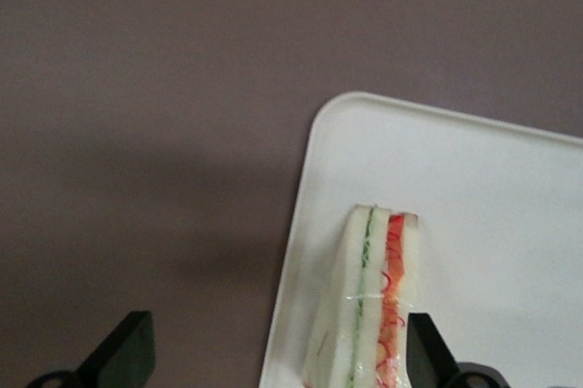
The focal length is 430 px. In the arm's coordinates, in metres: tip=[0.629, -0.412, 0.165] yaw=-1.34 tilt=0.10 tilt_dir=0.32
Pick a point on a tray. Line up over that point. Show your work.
Tray: at (543, 269)
Spot straight below the gripper: (300, 235)
Error right in the image ≈ 0.186 m
Error up in the image ≈ -0.029 m
Image right, in the arm's axes = (cos(yaw), sin(yaw)) = (cos(-1.34), sin(-1.34)) = (0.229, -0.973)
Image up, in the arm's axes = (-sin(yaw), cos(yaw)) = (0.973, 0.229)
Move = error right × image right + error up × image up = 0.186 × (0.229, -0.973) + (-0.029) × (0.973, 0.229) = (0.014, -0.188) m
New position = tip + move = (0.629, -0.412) + (0.014, -0.188) = (0.643, -0.600) m
Length of the move = √(0.014² + (-0.188)²) = 0.189 m
Already lined up (within 0.02 m)? 0.189 ≥ 0.02, so no
